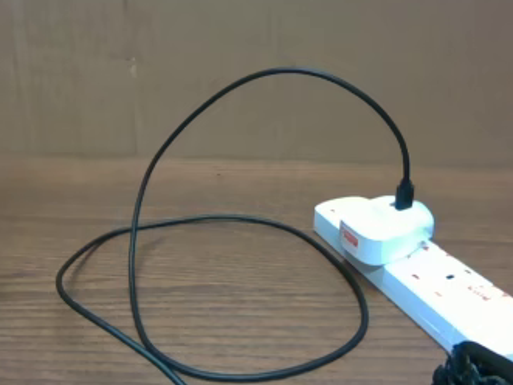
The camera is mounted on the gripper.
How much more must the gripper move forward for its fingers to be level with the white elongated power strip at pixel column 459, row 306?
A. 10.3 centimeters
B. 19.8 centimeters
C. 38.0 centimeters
B
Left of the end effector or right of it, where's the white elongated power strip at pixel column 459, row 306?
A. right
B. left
A
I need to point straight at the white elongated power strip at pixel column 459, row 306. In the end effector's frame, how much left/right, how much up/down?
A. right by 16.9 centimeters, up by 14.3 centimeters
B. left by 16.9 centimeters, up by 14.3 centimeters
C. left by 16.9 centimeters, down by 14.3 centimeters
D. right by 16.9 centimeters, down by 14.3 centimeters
D
